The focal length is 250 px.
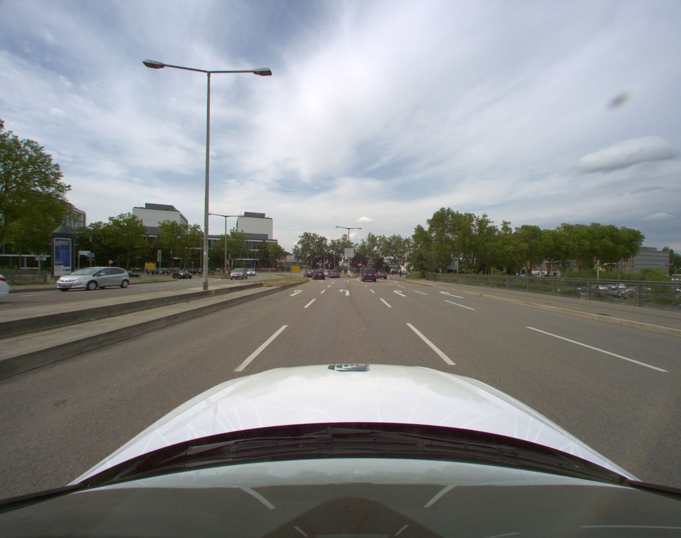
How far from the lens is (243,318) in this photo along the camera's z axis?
7.77 meters

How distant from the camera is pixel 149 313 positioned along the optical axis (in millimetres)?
7125

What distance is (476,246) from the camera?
75.9 meters

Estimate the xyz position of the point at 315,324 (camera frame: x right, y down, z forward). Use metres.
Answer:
(-0.80, 1.51, 6.91)

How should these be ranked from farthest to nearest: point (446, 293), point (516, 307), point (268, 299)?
point (446, 293) → point (268, 299) → point (516, 307)

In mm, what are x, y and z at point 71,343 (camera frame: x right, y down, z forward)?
(-4815, 1319, 4482)

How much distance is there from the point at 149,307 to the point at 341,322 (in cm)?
610

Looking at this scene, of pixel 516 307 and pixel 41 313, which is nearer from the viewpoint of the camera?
pixel 41 313

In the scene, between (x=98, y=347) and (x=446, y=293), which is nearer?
(x=98, y=347)

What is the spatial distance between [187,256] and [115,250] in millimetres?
15178

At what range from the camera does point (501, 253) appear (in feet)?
246

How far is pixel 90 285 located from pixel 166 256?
60.6m

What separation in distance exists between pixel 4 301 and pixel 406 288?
20802 mm

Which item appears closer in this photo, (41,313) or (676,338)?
(41,313)

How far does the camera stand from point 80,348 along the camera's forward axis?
15.1ft

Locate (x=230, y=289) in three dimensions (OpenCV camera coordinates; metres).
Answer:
(-6.14, 1.16, 13.61)

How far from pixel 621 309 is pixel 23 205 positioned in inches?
2503

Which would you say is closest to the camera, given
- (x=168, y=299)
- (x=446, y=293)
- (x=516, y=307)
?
(x=168, y=299)

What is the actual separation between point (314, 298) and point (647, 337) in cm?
1120

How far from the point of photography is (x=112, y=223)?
194 feet

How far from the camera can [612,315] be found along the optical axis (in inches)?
318

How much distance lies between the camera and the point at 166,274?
181 ft

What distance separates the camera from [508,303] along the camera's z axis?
1193 cm
